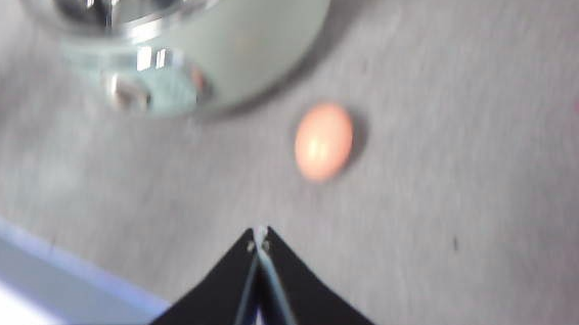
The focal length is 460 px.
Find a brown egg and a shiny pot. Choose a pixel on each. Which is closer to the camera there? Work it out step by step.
Brown egg: at (325, 132), depth ≈ 34.7 cm
Shiny pot: at (182, 8), depth ≈ 30.4 cm
Depths: 30.4 < 34.7
Answer: shiny pot
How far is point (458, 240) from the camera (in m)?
0.322
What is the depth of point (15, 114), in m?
0.520
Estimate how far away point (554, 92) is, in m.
0.339
